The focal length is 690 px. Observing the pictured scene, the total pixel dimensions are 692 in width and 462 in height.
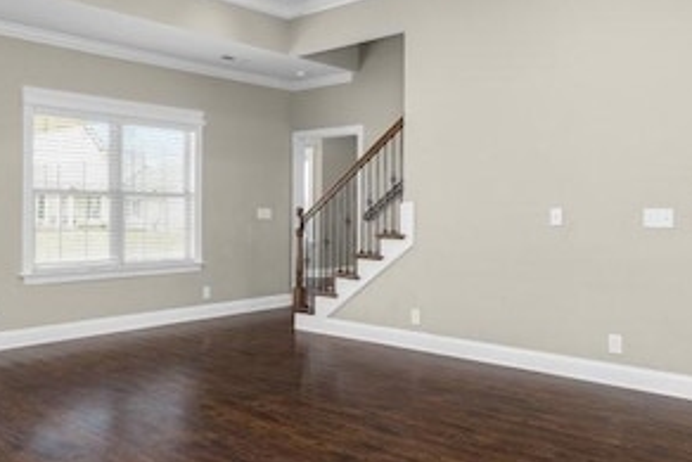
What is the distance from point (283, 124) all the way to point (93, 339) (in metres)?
3.65

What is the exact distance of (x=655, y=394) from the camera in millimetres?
5029

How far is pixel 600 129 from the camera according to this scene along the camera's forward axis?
5.27 metres

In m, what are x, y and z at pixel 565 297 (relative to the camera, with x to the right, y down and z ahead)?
(1.65, 0.50, 5.46)

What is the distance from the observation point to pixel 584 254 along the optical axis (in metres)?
5.36

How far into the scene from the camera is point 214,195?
310 inches

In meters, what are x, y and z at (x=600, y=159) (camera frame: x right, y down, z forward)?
(1.85, -0.53, 5.27)

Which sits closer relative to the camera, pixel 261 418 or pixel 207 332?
pixel 261 418

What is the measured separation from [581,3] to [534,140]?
1066mm

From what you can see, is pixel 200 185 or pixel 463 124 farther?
pixel 200 185

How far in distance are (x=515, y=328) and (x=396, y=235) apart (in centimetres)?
138

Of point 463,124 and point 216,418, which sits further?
point 463,124

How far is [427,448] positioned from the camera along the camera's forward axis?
12.5 feet

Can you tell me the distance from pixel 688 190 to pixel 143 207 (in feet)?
16.4

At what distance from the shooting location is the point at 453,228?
6.04 metres

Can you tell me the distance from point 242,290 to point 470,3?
4203 mm

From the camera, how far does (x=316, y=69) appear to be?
7.91 meters

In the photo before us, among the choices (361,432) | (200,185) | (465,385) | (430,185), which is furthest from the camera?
(200,185)

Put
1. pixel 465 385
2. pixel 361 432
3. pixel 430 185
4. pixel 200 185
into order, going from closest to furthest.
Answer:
pixel 361 432, pixel 465 385, pixel 430 185, pixel 200 185

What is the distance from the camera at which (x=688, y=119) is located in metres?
4.91

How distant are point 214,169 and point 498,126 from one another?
3455 millimetres

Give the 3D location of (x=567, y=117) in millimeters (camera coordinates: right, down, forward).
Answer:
(1665, -871, 5420)

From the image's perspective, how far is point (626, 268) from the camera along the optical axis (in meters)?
5.18
